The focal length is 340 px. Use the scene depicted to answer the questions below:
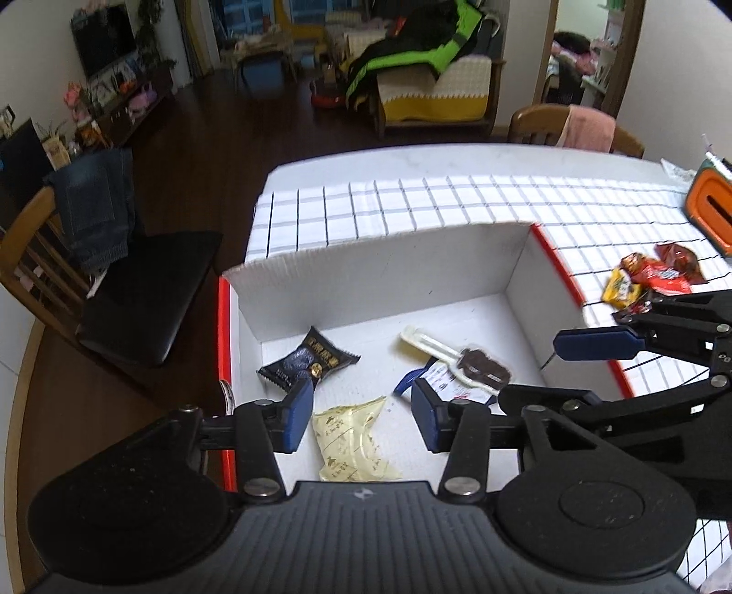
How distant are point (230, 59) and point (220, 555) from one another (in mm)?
3374

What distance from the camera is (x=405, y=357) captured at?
319mm

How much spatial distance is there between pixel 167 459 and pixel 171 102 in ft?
13.521

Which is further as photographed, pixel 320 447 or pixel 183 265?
pixel 183 265

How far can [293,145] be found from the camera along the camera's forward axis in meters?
1.909

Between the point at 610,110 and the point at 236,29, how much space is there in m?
4.223

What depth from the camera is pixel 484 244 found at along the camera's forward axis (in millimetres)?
287

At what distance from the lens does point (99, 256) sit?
0.762 metres

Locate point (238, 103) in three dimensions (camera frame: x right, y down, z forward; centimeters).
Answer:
(-107.5, -174.6, 247.6)

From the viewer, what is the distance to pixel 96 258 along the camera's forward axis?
0.756 m

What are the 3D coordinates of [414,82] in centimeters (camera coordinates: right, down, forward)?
(28.1, -118.3, 153.1)

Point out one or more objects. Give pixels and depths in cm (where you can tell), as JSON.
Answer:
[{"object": "pale yellow packet", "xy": [350, 439], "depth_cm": 23.6}, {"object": "white cardboard box", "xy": [380, 279], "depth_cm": 29.8}, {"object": "clear wrapped chocolate stick", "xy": [458, 354]}, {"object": "blue-and-white packet", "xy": [439, 379]}, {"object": "black snack packet", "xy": [308, 359], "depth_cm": 28.7}]

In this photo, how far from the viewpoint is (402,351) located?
32.2cm

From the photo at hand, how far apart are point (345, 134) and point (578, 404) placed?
215.5 cm

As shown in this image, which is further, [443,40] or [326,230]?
[443,40]

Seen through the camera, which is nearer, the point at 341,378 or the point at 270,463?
the point at 270,463

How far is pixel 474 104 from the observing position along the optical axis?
1673 millimetres

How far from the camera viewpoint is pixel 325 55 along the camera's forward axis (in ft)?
10.349
